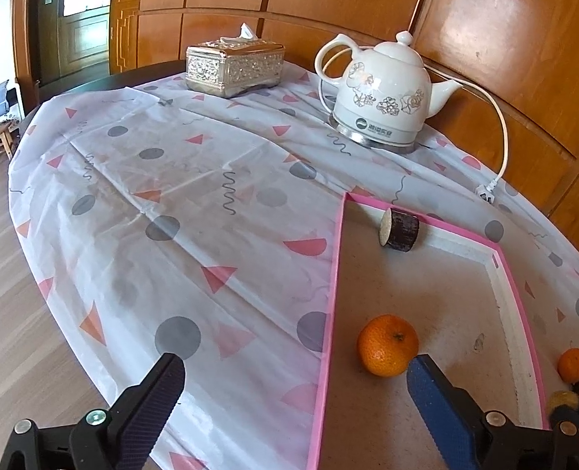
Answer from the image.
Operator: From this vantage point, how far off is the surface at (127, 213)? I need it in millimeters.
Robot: I'd estimate 237 millimeters.
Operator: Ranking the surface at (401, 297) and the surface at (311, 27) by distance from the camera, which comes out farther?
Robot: The surface at (311, 27) is deeper.
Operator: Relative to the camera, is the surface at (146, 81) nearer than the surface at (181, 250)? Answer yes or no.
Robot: No
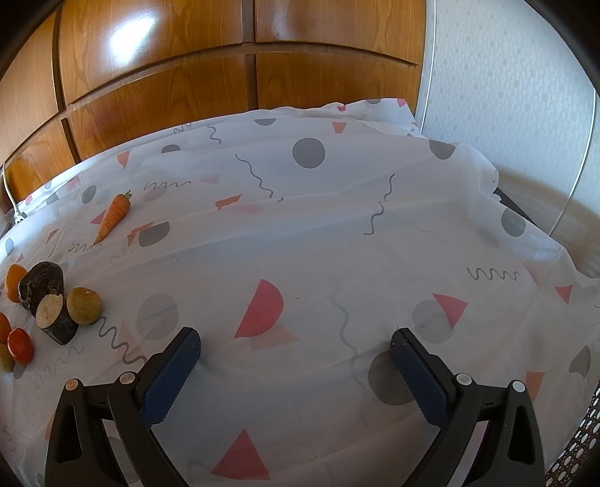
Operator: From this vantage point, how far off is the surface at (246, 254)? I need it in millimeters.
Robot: I'd estimate 150 millimeters.
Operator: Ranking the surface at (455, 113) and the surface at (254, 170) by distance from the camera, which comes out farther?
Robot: The surface at (455, 113) is deeper.
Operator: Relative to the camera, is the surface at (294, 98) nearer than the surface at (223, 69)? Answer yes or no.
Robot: No
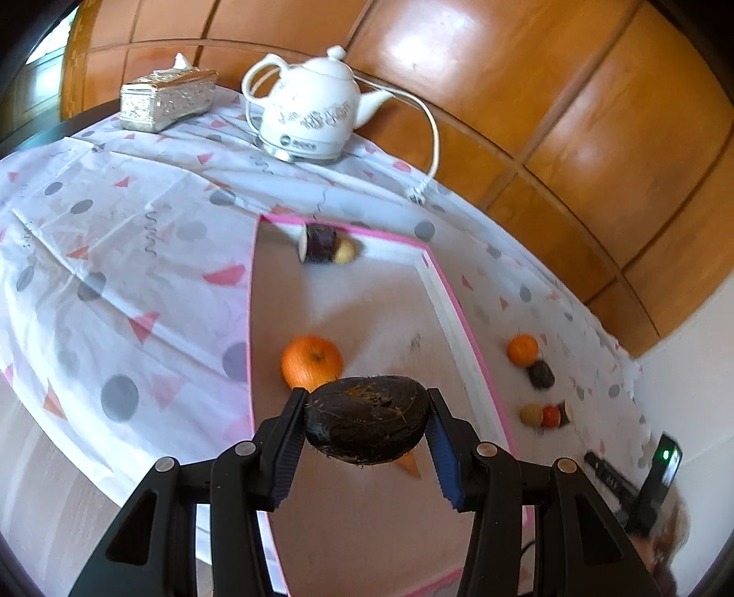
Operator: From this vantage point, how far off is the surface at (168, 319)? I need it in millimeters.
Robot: I'd estimate 166 millimeters.
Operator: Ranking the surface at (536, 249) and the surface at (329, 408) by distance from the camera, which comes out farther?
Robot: The surface at (536, 249) is deeper.
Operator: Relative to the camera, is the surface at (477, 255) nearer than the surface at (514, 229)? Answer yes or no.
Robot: Yes
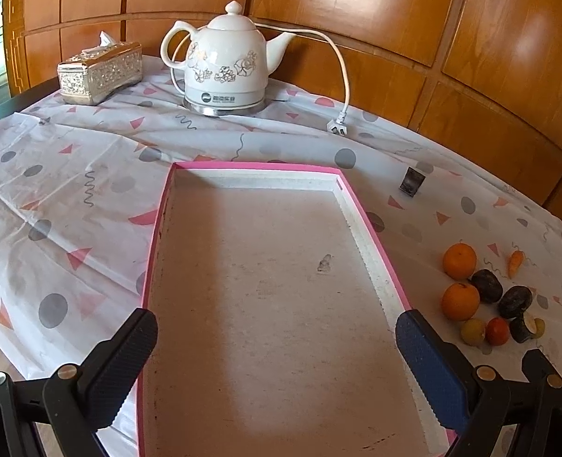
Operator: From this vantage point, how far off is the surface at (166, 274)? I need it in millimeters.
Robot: I'd estimate 215 millimeters.
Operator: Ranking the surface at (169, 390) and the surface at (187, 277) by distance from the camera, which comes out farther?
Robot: The surface at (187, 277) is deeper.
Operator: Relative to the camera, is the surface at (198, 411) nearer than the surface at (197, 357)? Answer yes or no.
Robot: Yes
